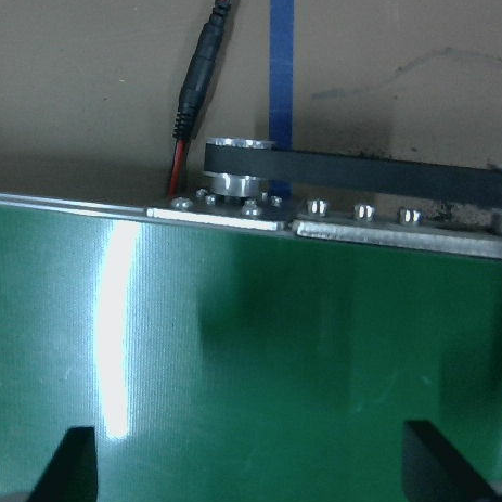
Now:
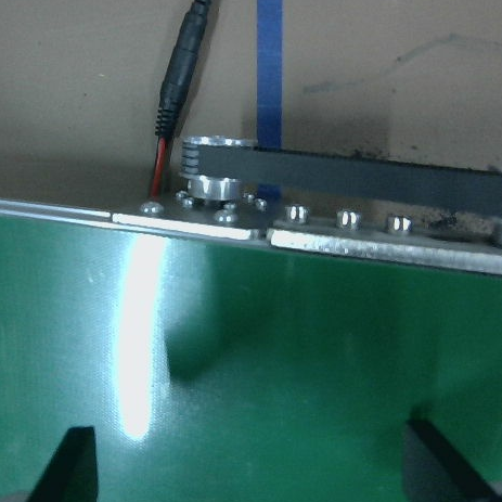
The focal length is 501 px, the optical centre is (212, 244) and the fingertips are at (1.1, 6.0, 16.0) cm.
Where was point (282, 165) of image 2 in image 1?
[302, 164]
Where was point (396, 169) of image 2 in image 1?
[405, 167]
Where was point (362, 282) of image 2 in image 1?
[377, 267]
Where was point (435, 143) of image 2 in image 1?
[432, 145]
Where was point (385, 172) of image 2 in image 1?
[395, 170]
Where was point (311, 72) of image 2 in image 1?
[320, 80]
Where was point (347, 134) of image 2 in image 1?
[353, 137]
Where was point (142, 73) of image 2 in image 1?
[160, 79]
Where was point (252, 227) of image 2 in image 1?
[277, 219]
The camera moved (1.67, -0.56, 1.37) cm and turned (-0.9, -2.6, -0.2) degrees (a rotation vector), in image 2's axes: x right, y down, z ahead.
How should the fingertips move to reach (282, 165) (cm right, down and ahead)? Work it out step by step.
Match in image 1: (302, 164)
Lens distortion: small
With the camera's turn undone = (302, 164) rotated by (0.9, 2.6, 0.2) degrees = (326, 155)
Parallax in x = 326 - 282 = 44 px
Pixels from centre = 326 - 212 = 114 px
Depth = (focal length * move right - pixels from centre * move ahead) / parallax = (501 * 1.67 - 114 * 1.37) / 44 = (836.67 - 156.18) / 44 = 680.49 / 44 = 15.5 cm
Right of the camera = (x - centre x) * depth / focal length = (282 - 212) * 15.5 / 501 = 2.2 cm
Down from the camera = (y - centre y) * depth / focal length = (165 - 244) * 15.5 / 501 = -2.4 cm
Offset = (right, down, depth) - fingertips = (2.2, -2.4, 15.5) - (1.1, 6.0, 16.0) = (1.1, -8.4, -0.5) cm
Between the fingers? no
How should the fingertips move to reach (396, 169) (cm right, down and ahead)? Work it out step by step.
Match in image 1: (405, 167)
Lens distortion: small
With the camera's turn undone = (405, 167) rotated by (0.9, 2.6, 0.2) degrees = (432, 158)
Parallax in x = 432 - 396 = 36 px
Pixels from centre = 432 - 212 = 220 px
Depth = (focal length * move right - pixels from centre * move ahead) / parallax = (501 * 1.67 - 220 * 1.37) / 36 = (836.67 - 301.4) / 36 = 535.27 / 36 = 14.9 cm
Right of the camera = (x - centre x) * depth / focal length = (396 - 212) * 14.9 / 501 = 5.5 cm
Down from the camera = (y - centre y) * depth / focal length = (169 - 244) * 14.9 / 501 = -2.2 cm
Offset = (right, down, depth) - fingertips = (5.5, -2.2, 14.9) - (1.1, 6.0, 16.0) = (4.4, -8.2, -1.1) cm
Between the fingers? no
